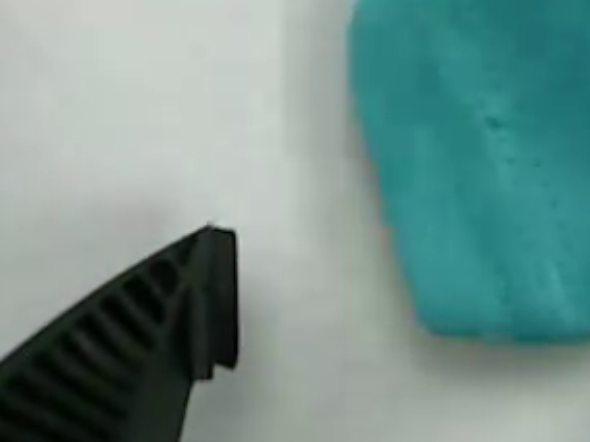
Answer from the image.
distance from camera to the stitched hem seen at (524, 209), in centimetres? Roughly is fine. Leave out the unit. 12
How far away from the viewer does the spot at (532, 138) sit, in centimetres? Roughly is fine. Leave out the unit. 12
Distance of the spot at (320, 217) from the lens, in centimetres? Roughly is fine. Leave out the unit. 14
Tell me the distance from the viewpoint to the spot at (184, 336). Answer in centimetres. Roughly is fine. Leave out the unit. 12
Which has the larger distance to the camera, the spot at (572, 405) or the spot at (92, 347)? spot at (572, 405)
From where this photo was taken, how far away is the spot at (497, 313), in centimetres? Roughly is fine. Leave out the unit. 13
